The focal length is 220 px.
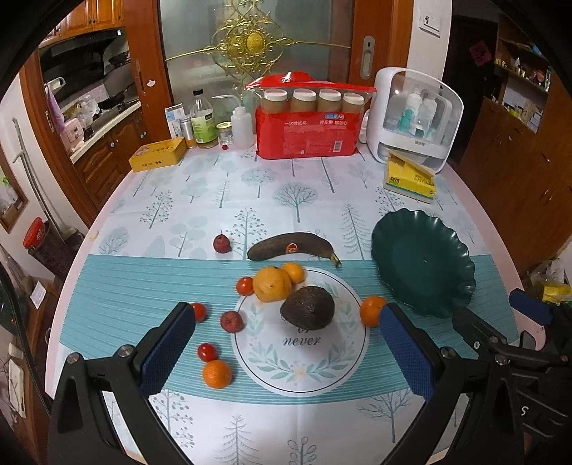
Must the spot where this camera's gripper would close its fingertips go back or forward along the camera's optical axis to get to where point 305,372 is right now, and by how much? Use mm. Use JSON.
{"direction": "forward", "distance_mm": 127}

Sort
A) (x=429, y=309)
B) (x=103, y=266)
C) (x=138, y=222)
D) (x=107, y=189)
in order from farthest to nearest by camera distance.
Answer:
(x=107, y=189)
(x=138, y=222)
(x=103, y=266)
(x=429, y=309)

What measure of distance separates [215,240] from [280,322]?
175mm

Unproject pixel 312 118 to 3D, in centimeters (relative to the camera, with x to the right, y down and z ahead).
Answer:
(6.7, -29.6, 46.6)

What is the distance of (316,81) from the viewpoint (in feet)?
1.363

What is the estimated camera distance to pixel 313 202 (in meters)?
0.458

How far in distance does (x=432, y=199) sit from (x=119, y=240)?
75.0 centimetres

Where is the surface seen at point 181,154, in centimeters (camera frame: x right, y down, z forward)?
(-31.9, -27.1, 58.5)

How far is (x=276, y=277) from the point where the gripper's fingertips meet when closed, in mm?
167

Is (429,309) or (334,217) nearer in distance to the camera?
(429,309)

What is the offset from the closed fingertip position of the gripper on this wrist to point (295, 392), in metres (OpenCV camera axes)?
(0.015, 0.161, 0.109)

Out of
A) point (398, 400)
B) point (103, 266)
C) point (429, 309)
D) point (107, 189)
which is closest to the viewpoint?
point (398, 400)

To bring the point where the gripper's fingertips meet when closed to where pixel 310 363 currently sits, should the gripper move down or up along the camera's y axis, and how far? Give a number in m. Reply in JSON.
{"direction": "down", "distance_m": 0.129}

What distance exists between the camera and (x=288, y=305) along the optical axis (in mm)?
277

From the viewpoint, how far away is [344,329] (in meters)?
0.294

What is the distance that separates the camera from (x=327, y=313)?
0.886 ft

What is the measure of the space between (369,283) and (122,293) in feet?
1.446

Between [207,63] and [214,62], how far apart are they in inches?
0.95

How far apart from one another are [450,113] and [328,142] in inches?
14.86

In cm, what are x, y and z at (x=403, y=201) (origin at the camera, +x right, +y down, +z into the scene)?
(28.6, -9.9, 46.7)

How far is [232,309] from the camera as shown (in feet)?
1.027

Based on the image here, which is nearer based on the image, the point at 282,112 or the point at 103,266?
the point at 103,266

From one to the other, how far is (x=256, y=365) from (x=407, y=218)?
1.282 ft

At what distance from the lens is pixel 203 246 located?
0.384 metres

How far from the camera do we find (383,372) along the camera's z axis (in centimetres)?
24.8

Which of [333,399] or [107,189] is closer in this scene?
[333,399]

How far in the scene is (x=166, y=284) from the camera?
1.098ft
